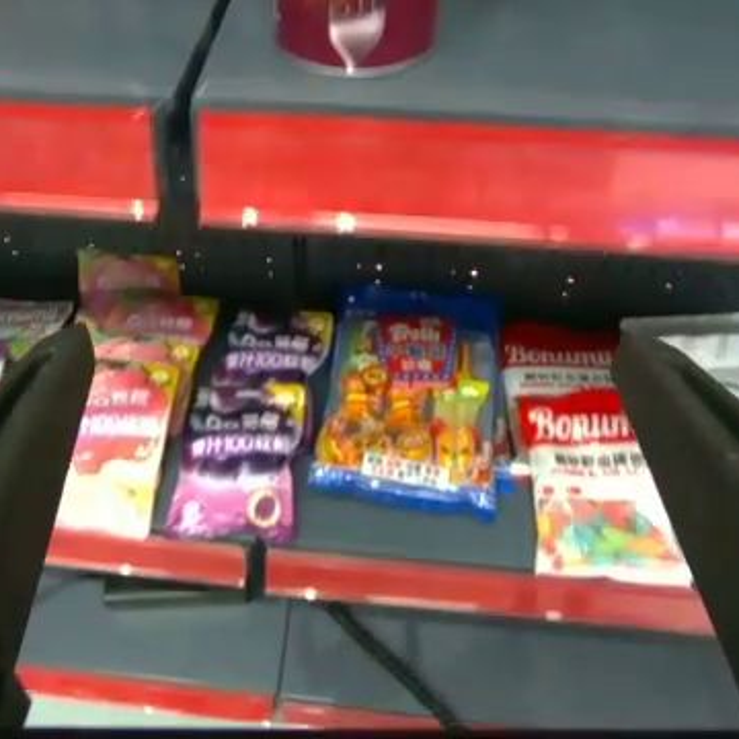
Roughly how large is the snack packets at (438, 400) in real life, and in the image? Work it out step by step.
Physical size ≈ 16.0 cm
Opposite edges: (329, 383), (503, 411)
Apparent size = √((503 - 329)² + (411 - 383)²) = 176 px
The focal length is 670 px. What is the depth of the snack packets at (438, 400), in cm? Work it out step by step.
Distance = focal length × physical size / apparent size = 670 × 16.0 / 176 = 60.9 cm
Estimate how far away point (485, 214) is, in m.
0.24
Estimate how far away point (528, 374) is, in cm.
63.0
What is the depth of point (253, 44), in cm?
26.5
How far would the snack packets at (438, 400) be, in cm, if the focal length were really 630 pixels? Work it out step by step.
Distance = focal length × physical size / apparent size = 630 × 16.0 / 176 = 57.3 cm
